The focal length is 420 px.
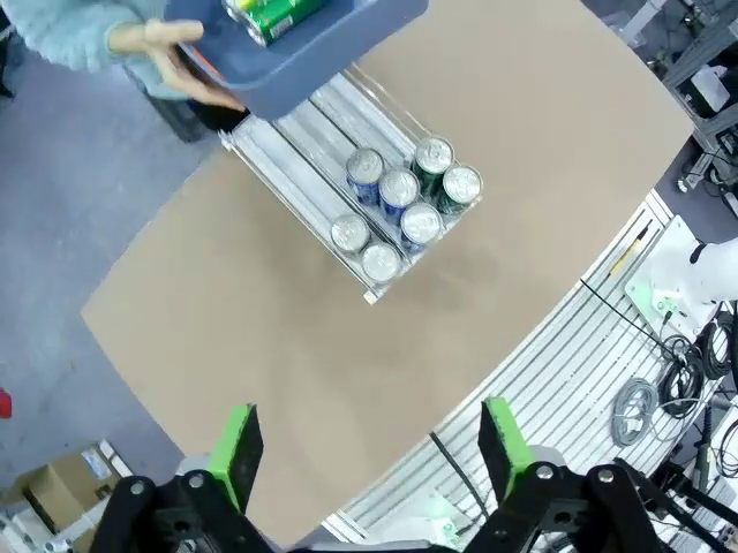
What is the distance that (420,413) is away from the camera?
651 millimetres

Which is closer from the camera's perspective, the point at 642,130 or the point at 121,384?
the point at 642,130

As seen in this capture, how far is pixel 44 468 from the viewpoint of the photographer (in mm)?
1171

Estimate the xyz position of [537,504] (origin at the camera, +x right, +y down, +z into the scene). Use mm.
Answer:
(40, 54, 84)

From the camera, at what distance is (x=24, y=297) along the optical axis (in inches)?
61.64

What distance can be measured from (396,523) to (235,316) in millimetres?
526

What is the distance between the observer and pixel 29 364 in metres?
1.547

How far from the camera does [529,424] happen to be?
772 millimetres

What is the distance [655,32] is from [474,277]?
7.087 ft

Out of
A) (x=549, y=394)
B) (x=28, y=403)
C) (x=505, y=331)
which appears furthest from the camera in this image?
(x=28, y=403)

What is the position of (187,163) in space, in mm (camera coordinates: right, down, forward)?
(-781, -492, 1592)

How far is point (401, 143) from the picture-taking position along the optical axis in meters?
0.662

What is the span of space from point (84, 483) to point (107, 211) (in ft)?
3.938

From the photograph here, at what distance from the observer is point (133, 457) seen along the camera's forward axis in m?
1.529

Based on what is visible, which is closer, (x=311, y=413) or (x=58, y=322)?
(x=311, y=413)

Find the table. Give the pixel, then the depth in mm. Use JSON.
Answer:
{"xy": [288, 357], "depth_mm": 659}

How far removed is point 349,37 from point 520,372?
673mm

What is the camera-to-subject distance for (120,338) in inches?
26.34
